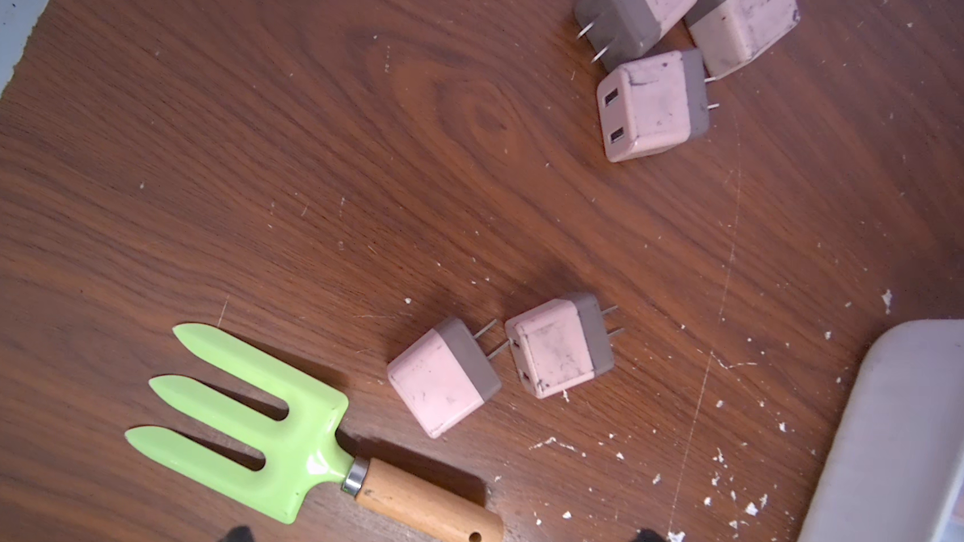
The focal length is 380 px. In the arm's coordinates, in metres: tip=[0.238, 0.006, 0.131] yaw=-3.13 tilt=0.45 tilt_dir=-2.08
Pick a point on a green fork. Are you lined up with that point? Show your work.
Green fork: pixel (307, 459)
Where the gripper would land: (387, 393)
Error right in the image ≈ -0.041 m
Error up in the image ≈ -0.026 m
Image right, in the arm's axes = (cos(yaw), sin(yaw)) = (cos(-3.13), sin(-3.13)) = (-1.000, -0.012)
Image up, in the arm's axes = (-sin(yaw), cos(yaw)) = (0.012, -1.000)
Move = error right * image right + error up * image up = -0.041 * (-1.000, -0.012) + (-0.026) * (0.012, -1.000) = (0.041, 0.026) m
Goal = tip + move = (0.238, 0.006) + (0.041, 0.026) = (0.279, 0.032) m
Distance to move = sqrt(0.041^2 + 0.026^2) = 0.049 m
Lined up (within 0.02 m)? 0.049 >= 0.02, so no
